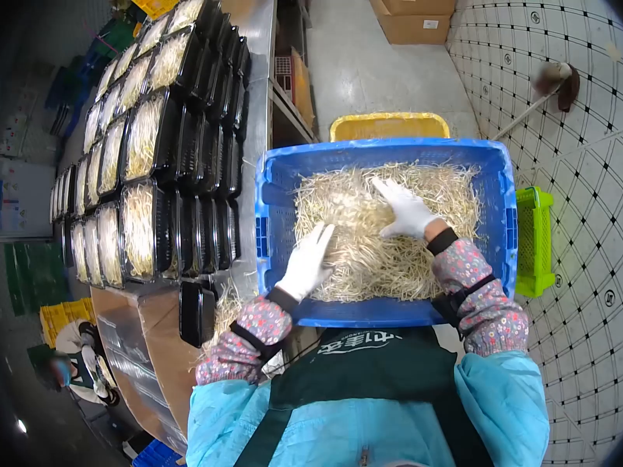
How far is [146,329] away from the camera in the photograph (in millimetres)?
492

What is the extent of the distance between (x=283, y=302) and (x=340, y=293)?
21.1cm

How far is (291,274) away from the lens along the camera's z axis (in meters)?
0.481

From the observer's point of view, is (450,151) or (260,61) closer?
(450,151)

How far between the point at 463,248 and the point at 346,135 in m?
0.660

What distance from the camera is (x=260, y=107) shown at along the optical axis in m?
0.601

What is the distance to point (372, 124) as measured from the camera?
31.78 inches

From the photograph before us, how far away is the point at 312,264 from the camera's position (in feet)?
1.604

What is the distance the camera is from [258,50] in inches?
23.97

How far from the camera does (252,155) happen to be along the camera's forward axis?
602 millimetres

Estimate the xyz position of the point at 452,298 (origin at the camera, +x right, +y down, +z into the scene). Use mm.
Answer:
(241, 114, 351)

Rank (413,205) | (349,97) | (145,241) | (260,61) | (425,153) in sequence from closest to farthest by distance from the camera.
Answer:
(145,241) → (413,205) → (425,153) → (260,61) → (349,97)

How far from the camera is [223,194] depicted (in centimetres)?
55.8

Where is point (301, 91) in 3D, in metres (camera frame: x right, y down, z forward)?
(-0.053, -0.687, 1.012)

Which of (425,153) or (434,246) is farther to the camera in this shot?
(425,153)

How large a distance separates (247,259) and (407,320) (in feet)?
1.387

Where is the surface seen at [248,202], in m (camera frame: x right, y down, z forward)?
(-0.167, -0.081, 0.613)

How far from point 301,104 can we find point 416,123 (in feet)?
1.813

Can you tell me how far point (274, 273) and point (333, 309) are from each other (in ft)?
0.556

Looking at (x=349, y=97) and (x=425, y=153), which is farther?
(x=349, y=97)

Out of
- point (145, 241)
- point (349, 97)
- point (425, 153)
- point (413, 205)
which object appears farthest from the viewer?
point (349, 97)

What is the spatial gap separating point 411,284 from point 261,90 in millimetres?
686

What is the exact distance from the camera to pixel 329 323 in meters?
0.488
